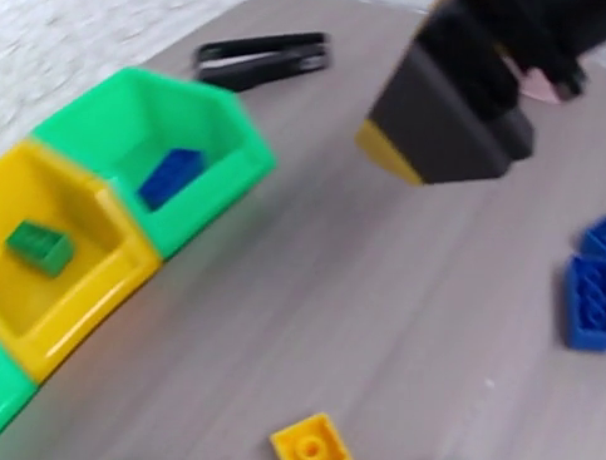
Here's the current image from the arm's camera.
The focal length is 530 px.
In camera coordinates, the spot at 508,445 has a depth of 26.2 cm.
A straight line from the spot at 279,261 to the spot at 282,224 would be 3.7 cm long.
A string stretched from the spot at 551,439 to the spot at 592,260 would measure 12.9 cm.
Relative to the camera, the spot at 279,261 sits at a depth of 37.5 cm.
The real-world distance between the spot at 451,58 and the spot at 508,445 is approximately 21.2 cm.
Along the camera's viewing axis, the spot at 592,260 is 31.8 cm out.
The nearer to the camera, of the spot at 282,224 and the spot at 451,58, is the spot at 451,58.
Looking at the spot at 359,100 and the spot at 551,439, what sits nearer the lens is the spot at 551,439.
